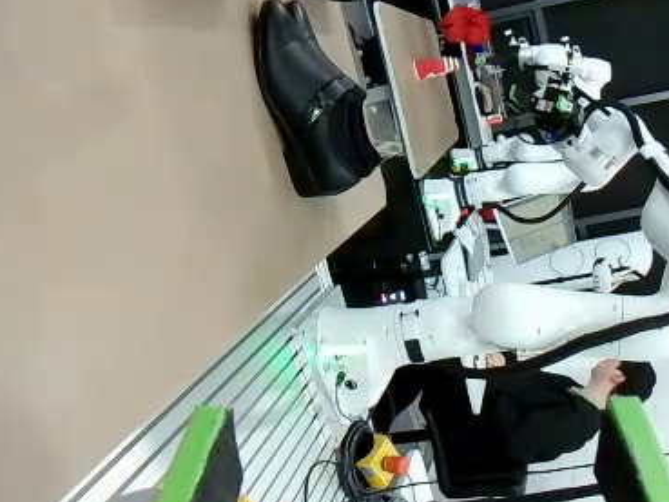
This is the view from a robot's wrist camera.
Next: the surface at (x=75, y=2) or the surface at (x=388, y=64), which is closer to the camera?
surface at (x=75, y=2)
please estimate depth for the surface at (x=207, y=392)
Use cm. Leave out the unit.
83.2
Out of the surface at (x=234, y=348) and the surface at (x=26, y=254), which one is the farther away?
surface at (x=234, y=348)
